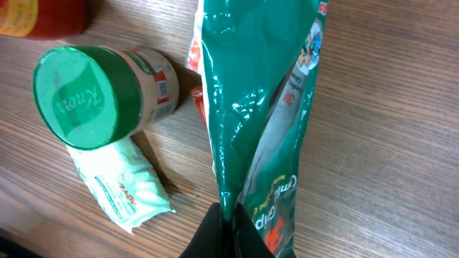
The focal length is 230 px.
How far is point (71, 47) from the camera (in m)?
0.14
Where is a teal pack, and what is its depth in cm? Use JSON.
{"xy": [254, 56], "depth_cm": 8.1}
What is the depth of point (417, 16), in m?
0.15
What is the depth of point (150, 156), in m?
0.24
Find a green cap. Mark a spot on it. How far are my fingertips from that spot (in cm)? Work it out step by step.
Where the fingertips would meet: at (226, 213), depth ≈ 9.5 cm
Green cap: at (87, 92), depth ≈ 14.1 cm
Forward = object depth − fingertip depth = 14.1 − 9.5 = 4.6 cm
Right of the fingertips ≈ -8.5 cm
Down from the fingertips ≈ -5.7 cm
Distance = √(forward² + right² + down²) = √(4.6² + (-8.5)² + (-5.7)²) = 11.2 cm
